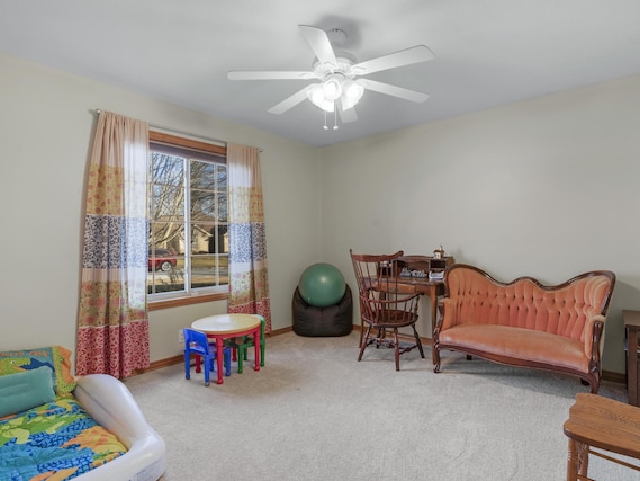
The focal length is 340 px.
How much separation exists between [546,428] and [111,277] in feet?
11.4

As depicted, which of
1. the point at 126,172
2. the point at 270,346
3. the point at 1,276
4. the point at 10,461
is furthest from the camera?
the point at 270,346

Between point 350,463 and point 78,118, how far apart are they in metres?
3.31

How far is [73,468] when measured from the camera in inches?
61.9

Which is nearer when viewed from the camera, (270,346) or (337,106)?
(337,106)

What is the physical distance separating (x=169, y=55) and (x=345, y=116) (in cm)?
141

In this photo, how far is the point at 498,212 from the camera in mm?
3558

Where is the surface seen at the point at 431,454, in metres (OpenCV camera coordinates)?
(0.64, 1.22, 1.94)

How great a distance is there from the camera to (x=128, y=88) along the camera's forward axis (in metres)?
3.22

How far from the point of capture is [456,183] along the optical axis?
385 cm

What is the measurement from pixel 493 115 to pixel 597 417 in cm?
305

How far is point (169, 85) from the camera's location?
312 centimetres

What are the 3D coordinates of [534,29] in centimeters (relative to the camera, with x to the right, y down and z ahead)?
(141, -138, 221)

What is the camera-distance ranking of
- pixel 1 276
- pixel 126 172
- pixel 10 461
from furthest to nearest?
pixel 126 172
pixel 1 276
pixel 10 461

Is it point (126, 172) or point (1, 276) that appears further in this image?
point (126, 172)

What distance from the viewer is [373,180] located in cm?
456

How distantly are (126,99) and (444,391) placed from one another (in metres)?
3.78

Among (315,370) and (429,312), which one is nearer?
(315,370)

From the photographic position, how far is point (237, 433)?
2.22m

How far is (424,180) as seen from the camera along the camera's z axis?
4.11 m

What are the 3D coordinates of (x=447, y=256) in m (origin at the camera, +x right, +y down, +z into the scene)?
(1.46, 0.18, 3.88)

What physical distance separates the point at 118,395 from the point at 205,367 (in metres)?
0.93

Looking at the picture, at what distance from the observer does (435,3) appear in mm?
1982
